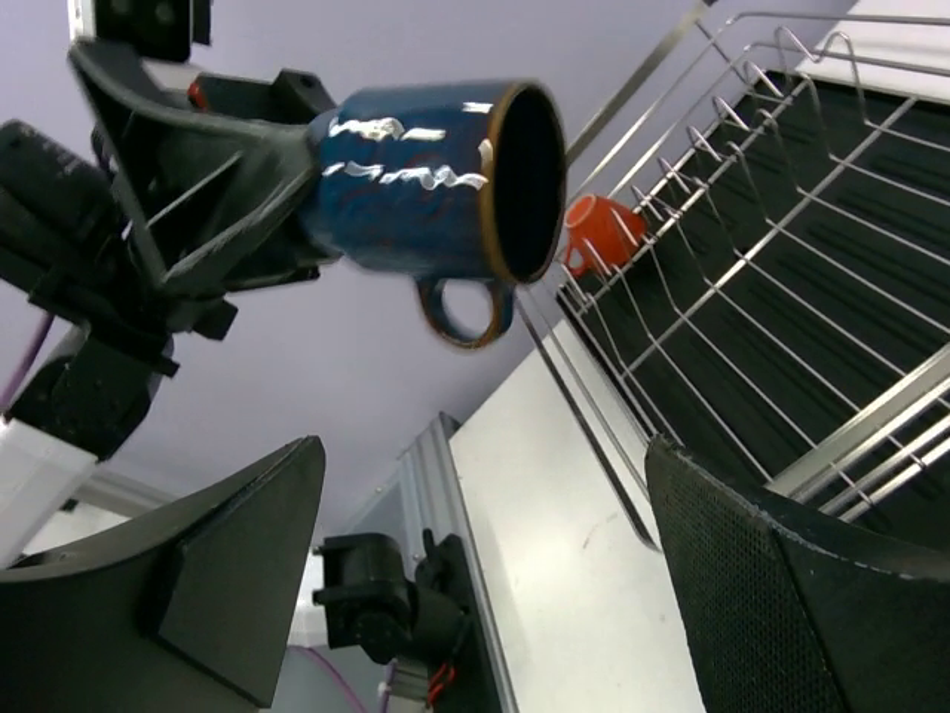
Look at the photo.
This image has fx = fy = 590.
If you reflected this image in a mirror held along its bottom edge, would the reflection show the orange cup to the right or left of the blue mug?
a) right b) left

a

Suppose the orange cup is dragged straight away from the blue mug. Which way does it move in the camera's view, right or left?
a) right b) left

a

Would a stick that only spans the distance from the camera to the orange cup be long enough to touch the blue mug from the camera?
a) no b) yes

b

